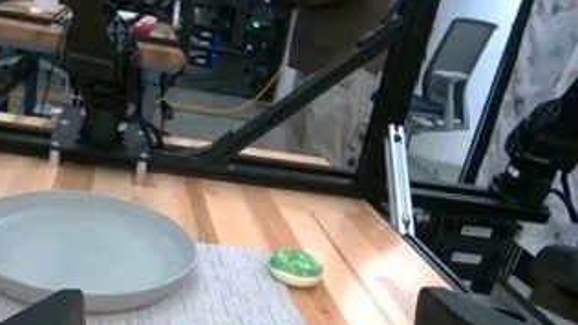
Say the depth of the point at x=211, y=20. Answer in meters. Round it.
3.7 meters
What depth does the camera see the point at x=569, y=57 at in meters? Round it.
2.6 meters
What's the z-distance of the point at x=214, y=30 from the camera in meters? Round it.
3.7 meters
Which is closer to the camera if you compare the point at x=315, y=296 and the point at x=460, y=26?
the point at x=315, y=296
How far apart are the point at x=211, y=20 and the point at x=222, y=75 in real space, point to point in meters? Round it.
0.3 meters
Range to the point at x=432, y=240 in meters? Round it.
0.9 meters
